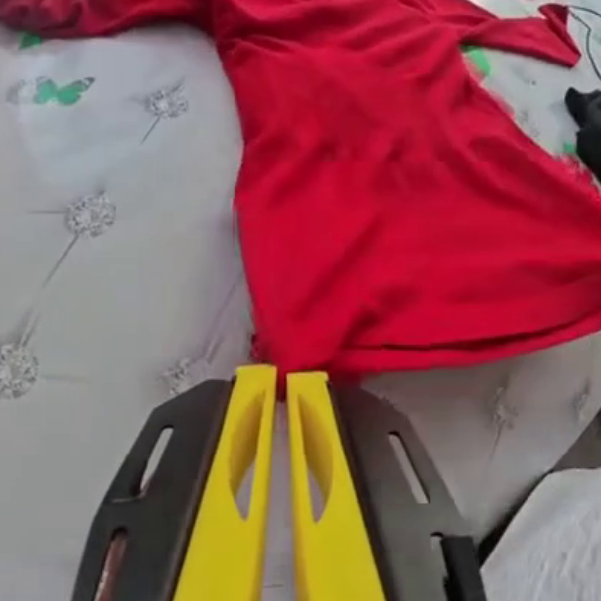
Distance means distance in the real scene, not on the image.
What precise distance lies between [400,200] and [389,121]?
0.100 metres

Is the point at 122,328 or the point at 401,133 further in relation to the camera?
the point at 401,133

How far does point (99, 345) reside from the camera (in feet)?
0.988

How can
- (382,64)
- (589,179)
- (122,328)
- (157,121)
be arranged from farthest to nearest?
(589,179) > (382,64) > (157,121) > (122,328)

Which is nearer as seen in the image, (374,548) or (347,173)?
(374,548)

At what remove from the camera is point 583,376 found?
0.440 metres

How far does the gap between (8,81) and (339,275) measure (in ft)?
1.289

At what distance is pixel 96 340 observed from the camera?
0.989 feet

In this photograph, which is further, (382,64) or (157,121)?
(382,64)

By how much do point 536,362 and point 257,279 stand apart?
1.002ft

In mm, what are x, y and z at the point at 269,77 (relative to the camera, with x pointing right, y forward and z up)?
(-31, 422, 235)

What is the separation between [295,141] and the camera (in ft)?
1.321

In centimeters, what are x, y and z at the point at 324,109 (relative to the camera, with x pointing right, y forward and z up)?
(2.5, 42.6, 19.8)

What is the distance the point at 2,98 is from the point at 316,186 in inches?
12.99

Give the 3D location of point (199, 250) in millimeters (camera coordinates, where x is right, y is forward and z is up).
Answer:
(-83, 349, 42)

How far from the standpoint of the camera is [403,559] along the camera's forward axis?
65 millimetres

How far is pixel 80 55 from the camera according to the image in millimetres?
390

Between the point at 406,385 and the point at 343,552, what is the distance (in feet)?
0.998

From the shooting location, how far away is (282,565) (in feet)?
0.901

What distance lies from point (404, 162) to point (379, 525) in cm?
41.1

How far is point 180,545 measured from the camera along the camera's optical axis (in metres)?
0.066

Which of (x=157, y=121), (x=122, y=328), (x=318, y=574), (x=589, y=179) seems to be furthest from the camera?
(x=589, y=179)

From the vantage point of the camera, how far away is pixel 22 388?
0.894ft
